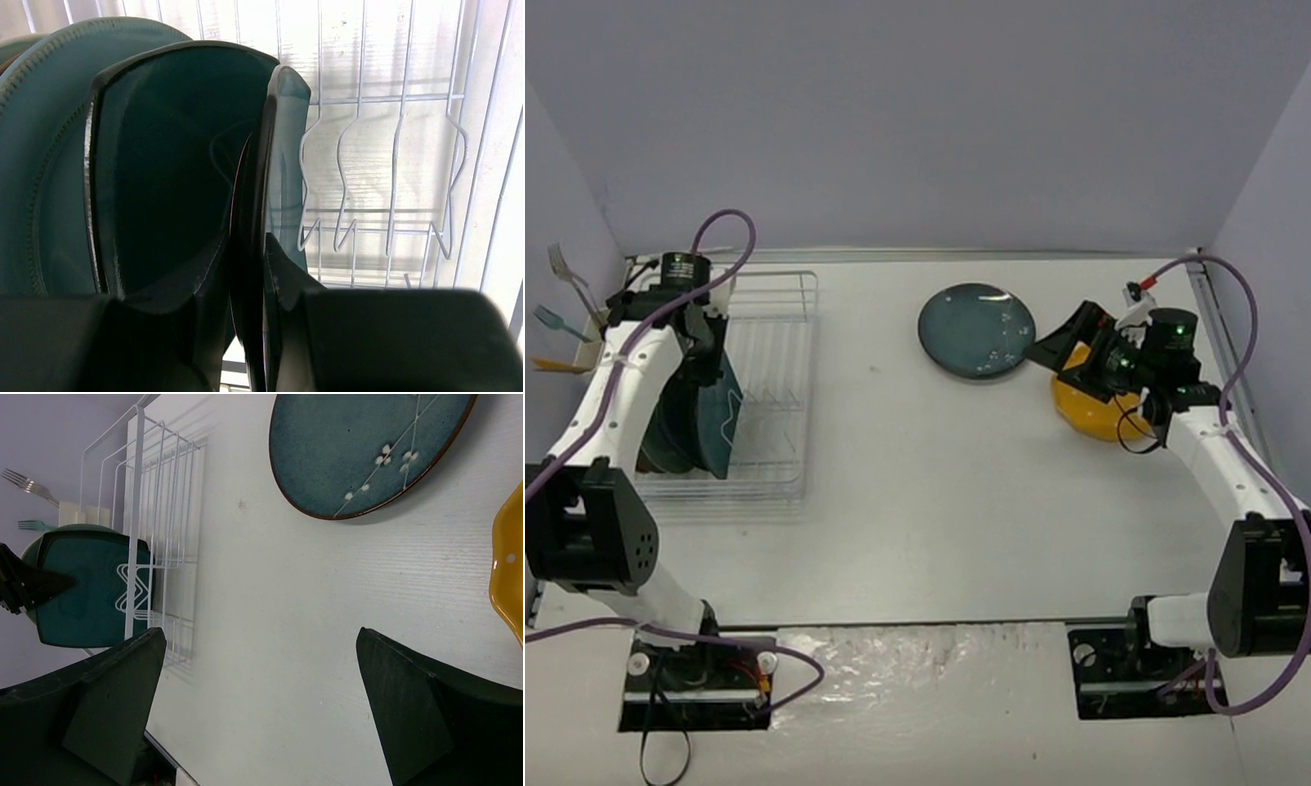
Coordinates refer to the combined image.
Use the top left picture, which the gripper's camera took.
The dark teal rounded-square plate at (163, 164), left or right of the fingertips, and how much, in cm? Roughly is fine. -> left 4 centimeters
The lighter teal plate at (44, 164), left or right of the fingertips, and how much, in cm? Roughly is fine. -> left 8 centimeters
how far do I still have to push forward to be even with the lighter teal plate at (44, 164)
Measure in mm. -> approx. 7 millimeters
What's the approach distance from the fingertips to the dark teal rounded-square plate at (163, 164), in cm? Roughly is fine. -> approx. 2 centimeters
